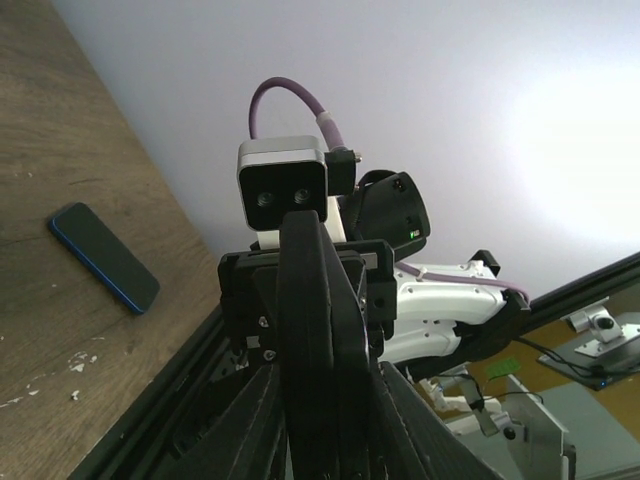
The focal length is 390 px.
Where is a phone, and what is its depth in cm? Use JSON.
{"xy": [78, 229], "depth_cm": 44.4}
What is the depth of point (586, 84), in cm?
66.4
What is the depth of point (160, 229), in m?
0.61
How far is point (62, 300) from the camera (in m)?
0.39
